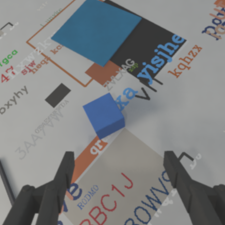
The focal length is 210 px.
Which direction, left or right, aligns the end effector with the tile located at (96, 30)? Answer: Confirmed: left.
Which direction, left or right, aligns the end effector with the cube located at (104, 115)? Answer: Confirmed: left.
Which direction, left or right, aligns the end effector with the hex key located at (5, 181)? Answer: Confirmed: left.
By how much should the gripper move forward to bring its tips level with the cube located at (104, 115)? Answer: 5.8 cm more.
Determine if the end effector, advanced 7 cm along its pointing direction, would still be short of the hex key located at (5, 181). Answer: nope
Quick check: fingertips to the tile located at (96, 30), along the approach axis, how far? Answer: The tile located at (96, 30) is 18.1 cm ahead.
